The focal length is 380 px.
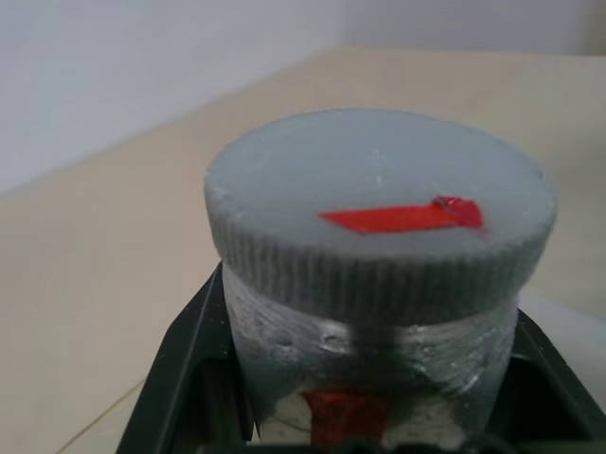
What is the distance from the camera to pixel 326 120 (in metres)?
0.067

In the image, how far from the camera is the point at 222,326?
64 mm

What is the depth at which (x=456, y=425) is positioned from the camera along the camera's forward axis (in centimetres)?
6.0

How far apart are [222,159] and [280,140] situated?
0.40 inches

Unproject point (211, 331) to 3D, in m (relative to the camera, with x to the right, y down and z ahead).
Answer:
(-0.015, 0.017, 0.063)

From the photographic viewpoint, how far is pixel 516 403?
0.063m

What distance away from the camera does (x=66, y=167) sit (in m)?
0.463

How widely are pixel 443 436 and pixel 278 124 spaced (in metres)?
0.060

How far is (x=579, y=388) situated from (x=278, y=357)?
4.7cm

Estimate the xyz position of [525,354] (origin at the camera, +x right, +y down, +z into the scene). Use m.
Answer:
(0.037, 0.021, 0.061)

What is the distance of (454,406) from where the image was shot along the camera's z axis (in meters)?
0.058

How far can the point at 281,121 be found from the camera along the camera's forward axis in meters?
0.067

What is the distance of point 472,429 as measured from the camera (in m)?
0.062

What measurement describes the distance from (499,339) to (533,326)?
0.046 ft
